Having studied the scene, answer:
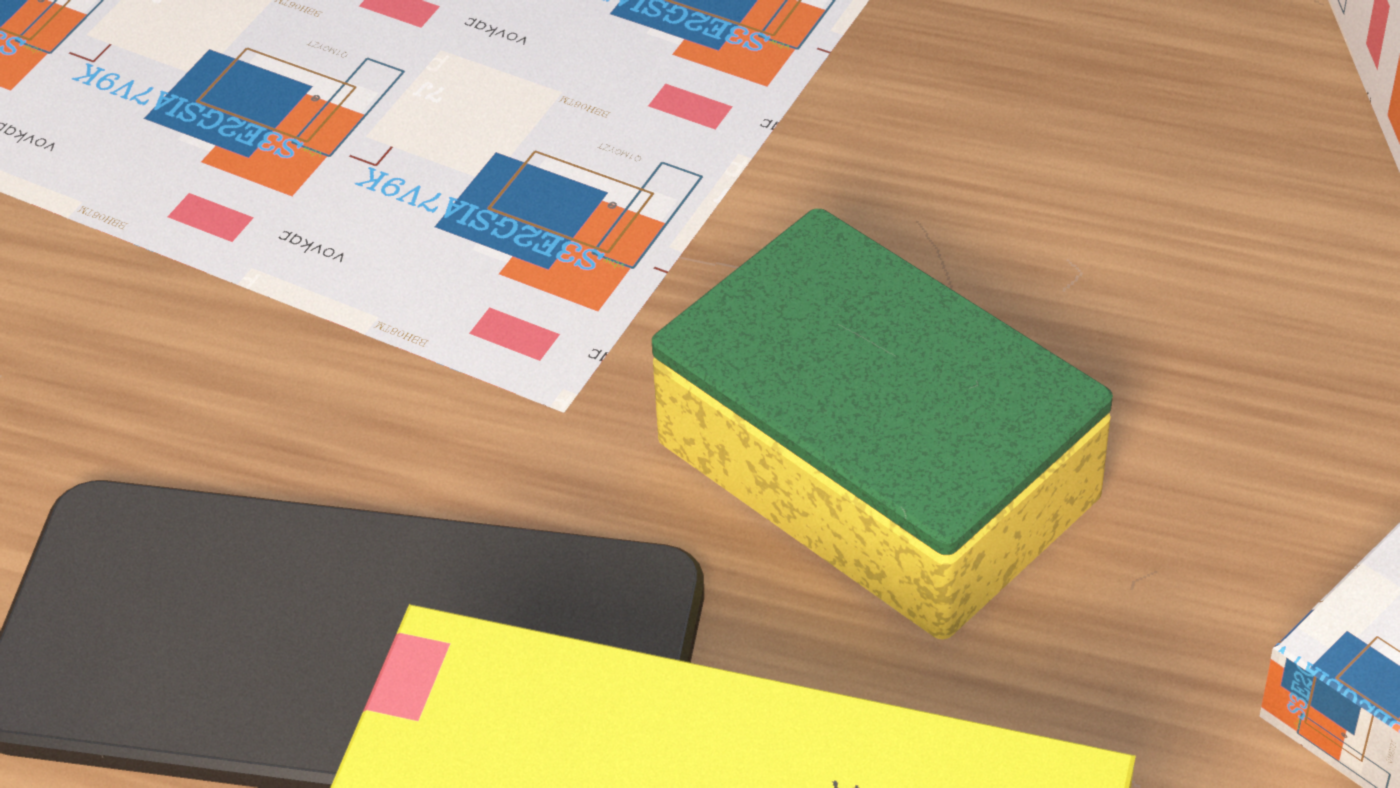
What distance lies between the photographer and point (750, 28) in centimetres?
74.6

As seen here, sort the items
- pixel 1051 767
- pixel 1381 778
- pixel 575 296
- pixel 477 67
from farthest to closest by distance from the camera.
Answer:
pixel 477 67 > pixel 575 296 > pixel 1381 778 > pixel 1051 767

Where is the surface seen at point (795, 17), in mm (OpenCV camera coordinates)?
(25, -99, 749)

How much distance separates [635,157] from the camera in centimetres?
71.6

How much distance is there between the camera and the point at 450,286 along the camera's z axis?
0.69 meters

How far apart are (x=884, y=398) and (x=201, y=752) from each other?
16.2 centimetres

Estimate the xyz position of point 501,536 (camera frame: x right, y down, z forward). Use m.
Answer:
(-0.044, 0.031, 0.627)

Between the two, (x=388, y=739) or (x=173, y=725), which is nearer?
(x=388, y=739)

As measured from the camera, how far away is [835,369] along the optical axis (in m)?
0.62

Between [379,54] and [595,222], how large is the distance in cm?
8.6

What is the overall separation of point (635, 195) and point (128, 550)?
0.16 m

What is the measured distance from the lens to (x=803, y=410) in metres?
0.61

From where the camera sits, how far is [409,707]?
51.8 cm

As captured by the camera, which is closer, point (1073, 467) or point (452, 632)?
point (452, 632)

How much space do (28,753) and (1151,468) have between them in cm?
25.4

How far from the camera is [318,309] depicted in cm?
68.5

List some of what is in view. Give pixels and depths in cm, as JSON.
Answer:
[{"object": "sponge", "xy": [881, 419], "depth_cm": 60.8}]

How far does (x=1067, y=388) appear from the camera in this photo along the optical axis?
0.61 meters
